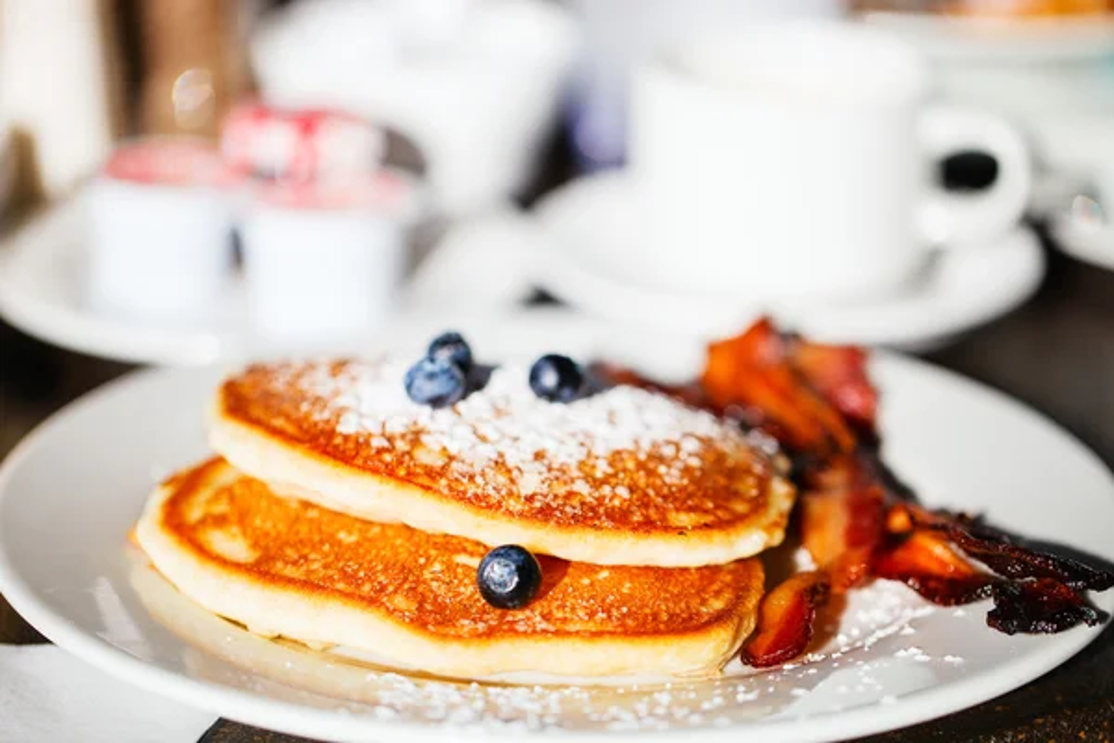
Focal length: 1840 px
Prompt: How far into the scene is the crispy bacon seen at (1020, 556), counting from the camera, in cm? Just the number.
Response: 34.7

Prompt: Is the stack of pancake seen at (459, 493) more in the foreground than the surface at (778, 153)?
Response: yep

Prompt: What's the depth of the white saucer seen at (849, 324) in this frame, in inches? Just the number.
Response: 19.2

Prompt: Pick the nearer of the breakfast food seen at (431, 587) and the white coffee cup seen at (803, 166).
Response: breakfast food

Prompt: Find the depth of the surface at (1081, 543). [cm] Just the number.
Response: 36.9

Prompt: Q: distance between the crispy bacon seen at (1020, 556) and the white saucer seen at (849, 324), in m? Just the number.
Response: 0.149

